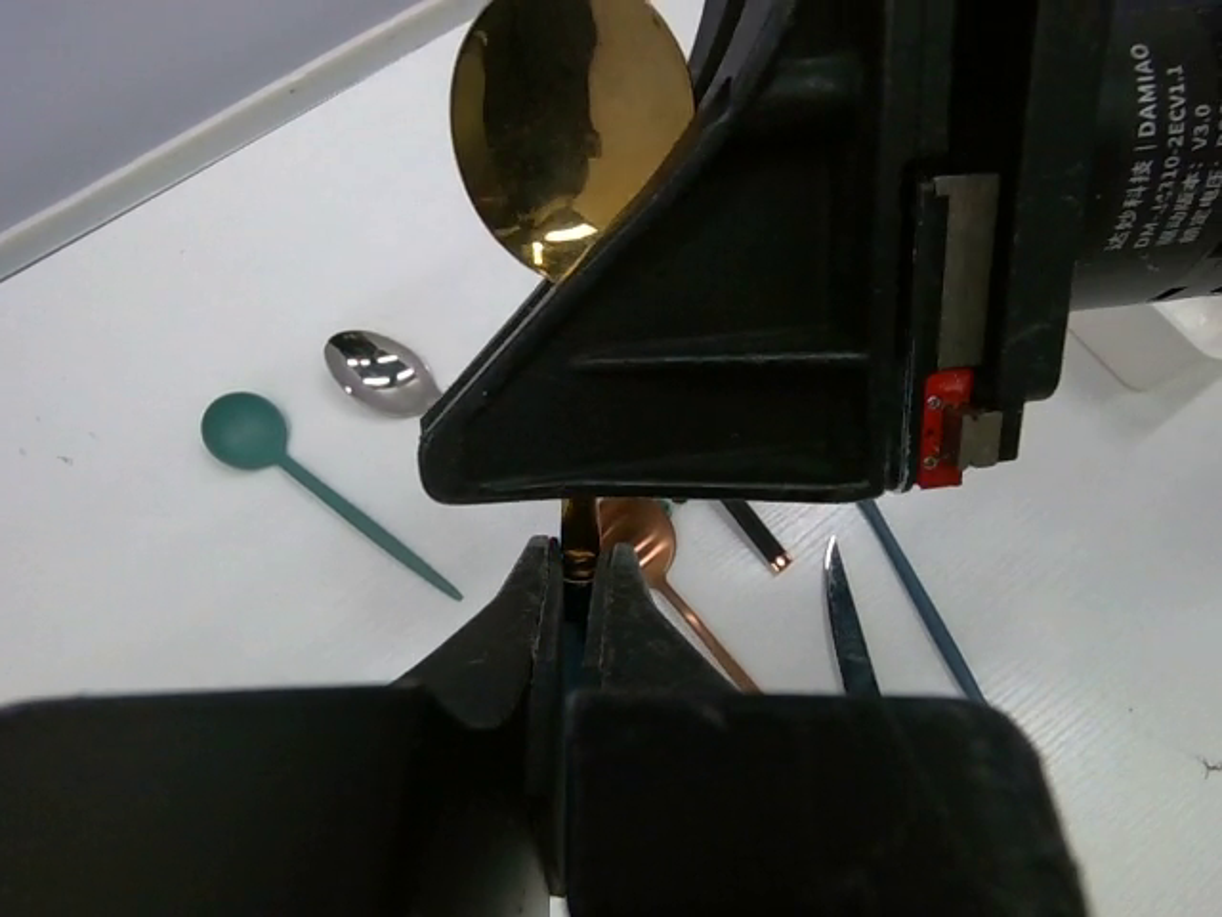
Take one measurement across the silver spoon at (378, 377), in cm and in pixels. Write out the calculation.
Real size ≈ 3.8 cm
Endpoints: (365, 402), (398, 342)
Apparent size = √((398 - 365)² + (402 - 342)²) = 68 px
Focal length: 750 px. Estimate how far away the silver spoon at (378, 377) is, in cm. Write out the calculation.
Distance = focal length × real size / apparent size = 750 × 3.8 / 68 = 41.9 cm
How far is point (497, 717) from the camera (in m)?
0.07
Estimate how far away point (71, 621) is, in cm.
38.8
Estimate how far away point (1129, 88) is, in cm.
10.9
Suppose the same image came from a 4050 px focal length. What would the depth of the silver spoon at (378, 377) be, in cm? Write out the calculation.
Distance = focal length × real size / apparent size = 4050 × 3.8 / 68 = 226.3 cm
